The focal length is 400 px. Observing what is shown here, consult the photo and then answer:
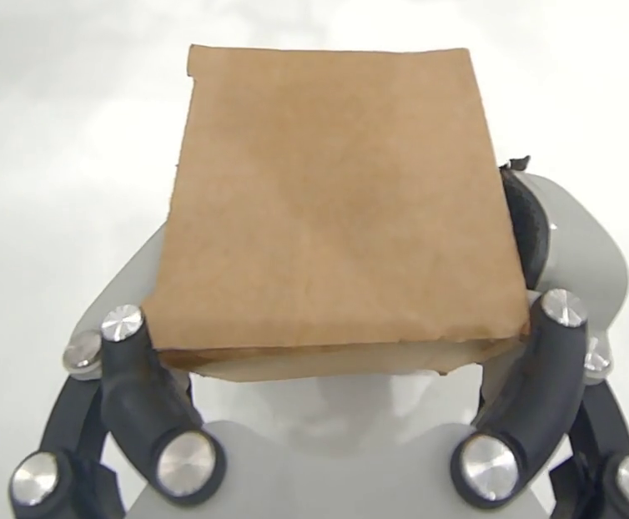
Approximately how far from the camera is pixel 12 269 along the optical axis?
203 mm

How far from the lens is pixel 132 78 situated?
0.730ft

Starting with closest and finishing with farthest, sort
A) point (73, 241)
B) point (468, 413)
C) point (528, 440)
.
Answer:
point (528, 440) → point (468, 413) → point (73, 241)

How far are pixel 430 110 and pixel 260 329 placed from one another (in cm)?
6.6

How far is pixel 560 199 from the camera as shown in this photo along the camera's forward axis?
0.268 ft

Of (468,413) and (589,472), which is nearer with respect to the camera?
(589,472)

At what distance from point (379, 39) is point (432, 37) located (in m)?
0.030

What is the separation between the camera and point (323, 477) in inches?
2.51

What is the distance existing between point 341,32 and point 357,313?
187 millimetres

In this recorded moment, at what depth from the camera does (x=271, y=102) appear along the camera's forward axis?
101 mm

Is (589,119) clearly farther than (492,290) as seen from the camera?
Yes

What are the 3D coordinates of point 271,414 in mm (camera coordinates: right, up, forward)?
(-18, -60, 170)

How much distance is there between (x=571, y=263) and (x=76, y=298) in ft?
0.654

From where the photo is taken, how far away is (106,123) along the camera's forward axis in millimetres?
217

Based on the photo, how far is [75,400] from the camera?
0.278ft

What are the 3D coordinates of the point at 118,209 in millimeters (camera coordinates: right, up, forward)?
(-98, 25, 203)

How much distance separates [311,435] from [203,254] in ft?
0.344

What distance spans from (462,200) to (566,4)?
199 mm

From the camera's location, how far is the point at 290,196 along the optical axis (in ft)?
0.302

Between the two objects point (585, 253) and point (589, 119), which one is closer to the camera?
point (585, 253)

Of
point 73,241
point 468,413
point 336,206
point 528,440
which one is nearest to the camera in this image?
point 528,440

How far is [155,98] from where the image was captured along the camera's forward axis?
21.6 cm

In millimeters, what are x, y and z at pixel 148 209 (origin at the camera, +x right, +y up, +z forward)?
(-83, 25, 200)
